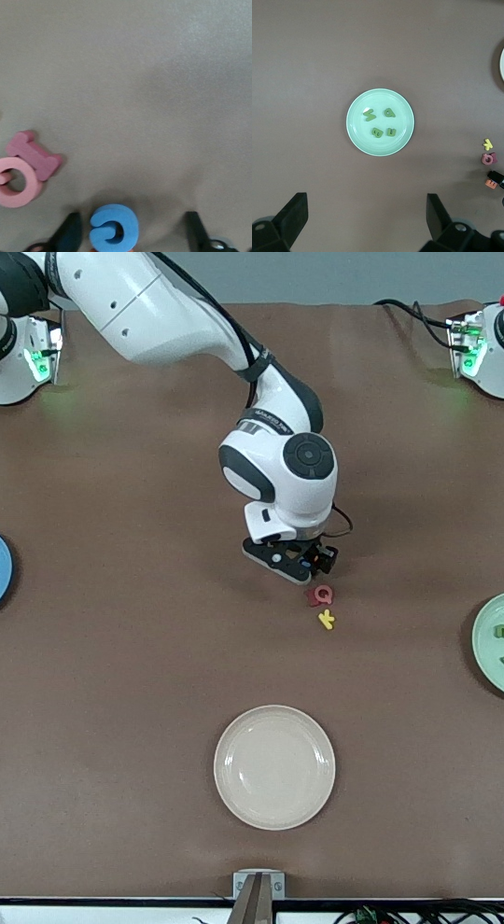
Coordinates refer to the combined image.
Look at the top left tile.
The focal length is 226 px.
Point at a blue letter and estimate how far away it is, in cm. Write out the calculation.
Location: (113, 228)
Endpoints: (91, 229), (138, 229)
Size in pixels = 138 - 91 = 47 px
Actual size: about 2.9 cm
Distance from the camera = focal length * actual size / size in pixels = 226 * 2.9 / 47 = 13.9 cm
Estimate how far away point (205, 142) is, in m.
0.144
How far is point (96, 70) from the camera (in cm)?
14.0
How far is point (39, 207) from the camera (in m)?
0.149
